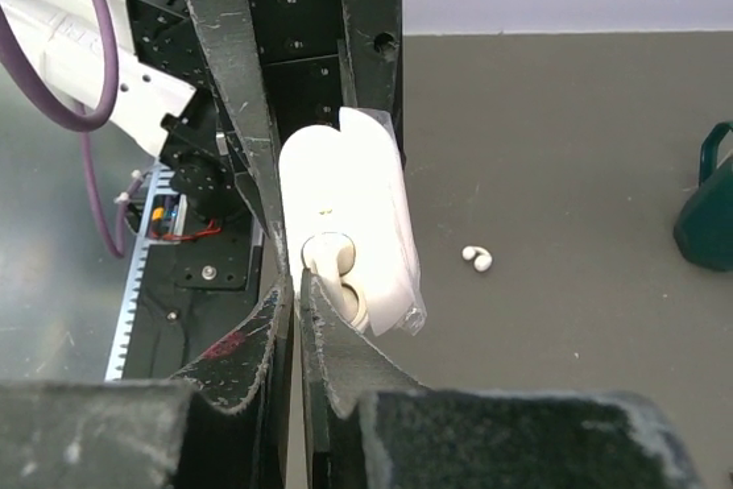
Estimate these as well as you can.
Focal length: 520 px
How far must I translate sideways so my jaws align with the small white curved plastic earbud at [471, 253]? Reply in plain English.
Maybe 6.2 in right.
How far forward along the tool axis does the small white curved plastic earbud at [471, 253] sit relative to the gripper's fingertips? Reply in plain English.
8.2 in in the pointing direction.
